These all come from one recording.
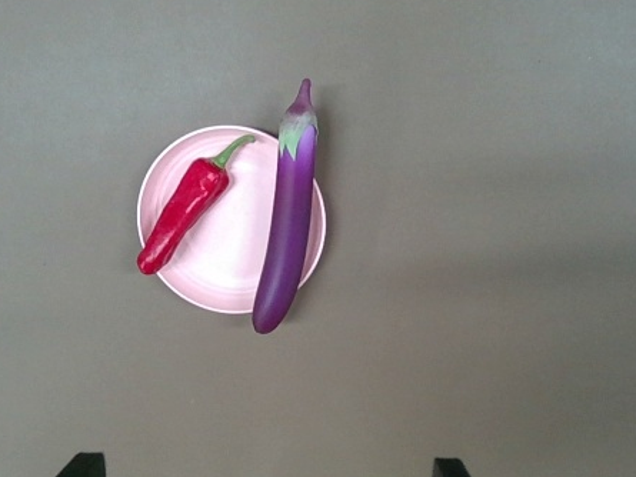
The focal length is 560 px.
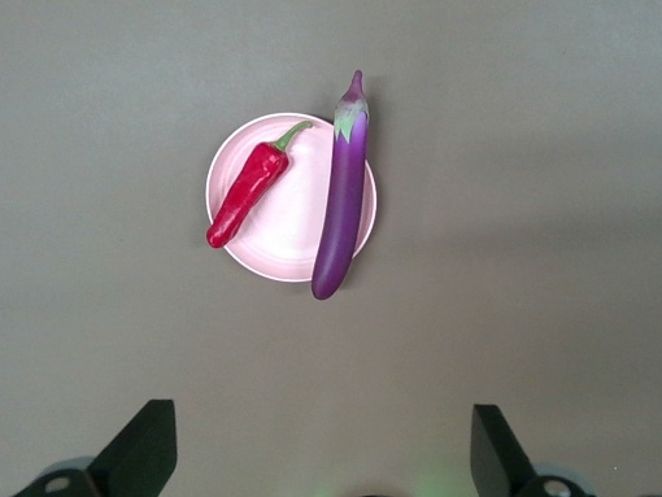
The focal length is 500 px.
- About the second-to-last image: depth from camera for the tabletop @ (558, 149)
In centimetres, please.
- 57.5 cm
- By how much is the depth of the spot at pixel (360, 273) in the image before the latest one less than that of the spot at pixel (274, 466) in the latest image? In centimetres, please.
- 10.5 cm
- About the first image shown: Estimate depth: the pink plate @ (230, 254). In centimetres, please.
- 60.5 cm
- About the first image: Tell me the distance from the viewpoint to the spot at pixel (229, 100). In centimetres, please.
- 57.9 cm
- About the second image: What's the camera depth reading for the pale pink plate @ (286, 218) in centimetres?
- 61.1 cm
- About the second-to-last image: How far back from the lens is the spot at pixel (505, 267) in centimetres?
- 60.1 cm
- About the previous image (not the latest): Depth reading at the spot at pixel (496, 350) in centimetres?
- 62.1 cm
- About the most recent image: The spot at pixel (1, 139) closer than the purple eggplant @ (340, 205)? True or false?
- False
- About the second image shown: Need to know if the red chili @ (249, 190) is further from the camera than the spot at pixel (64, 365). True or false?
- False
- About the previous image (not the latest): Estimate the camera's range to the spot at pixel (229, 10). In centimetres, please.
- 56.1 cm
